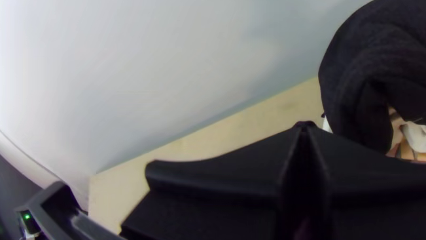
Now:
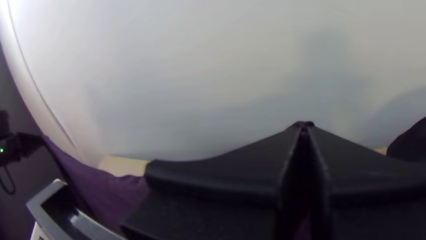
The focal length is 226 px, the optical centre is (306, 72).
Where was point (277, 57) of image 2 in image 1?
[183, 5]
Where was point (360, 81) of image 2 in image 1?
[280, 2]
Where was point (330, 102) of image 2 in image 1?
[256, 34]
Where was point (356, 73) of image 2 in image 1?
out of view
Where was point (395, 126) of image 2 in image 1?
hidden
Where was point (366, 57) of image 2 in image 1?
out of view
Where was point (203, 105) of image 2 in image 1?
[139, 84]
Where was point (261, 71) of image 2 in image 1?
[173, 26]
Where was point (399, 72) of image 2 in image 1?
out of view
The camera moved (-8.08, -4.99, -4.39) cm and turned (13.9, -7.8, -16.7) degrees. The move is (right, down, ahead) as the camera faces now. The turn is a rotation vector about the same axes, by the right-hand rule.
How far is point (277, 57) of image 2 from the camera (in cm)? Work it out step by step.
In image 1: (183, 5)
Lens distortion: too large to triangulate
Depth ≈ 42.6 cm
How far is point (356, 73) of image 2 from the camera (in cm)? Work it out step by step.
In image 1: out of view, so can't triangulate
Depth ≈ 45.0 cm
